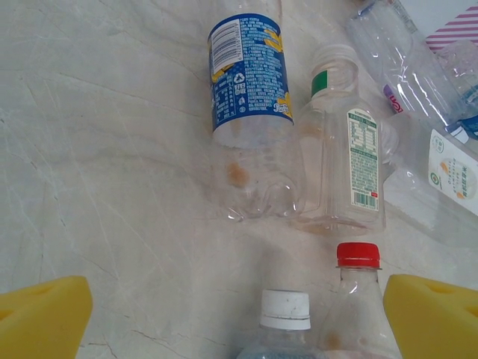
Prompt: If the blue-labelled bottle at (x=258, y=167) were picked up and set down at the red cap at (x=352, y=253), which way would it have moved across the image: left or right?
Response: right

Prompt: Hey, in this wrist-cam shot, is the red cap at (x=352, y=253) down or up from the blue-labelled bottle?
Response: down

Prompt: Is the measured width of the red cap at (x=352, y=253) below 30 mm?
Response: yes

